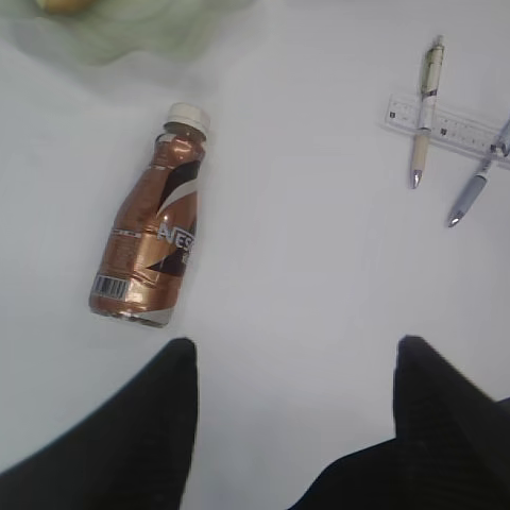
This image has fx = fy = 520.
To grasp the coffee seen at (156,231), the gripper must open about 5.3 centimetres.
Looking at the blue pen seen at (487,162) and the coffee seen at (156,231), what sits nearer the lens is the coffee.
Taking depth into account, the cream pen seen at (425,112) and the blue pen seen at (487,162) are 7.5 centimetres apart.
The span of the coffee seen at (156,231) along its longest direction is 15.6 centimetres.
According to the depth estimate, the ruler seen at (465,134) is 47.8 centimetres from the camera.
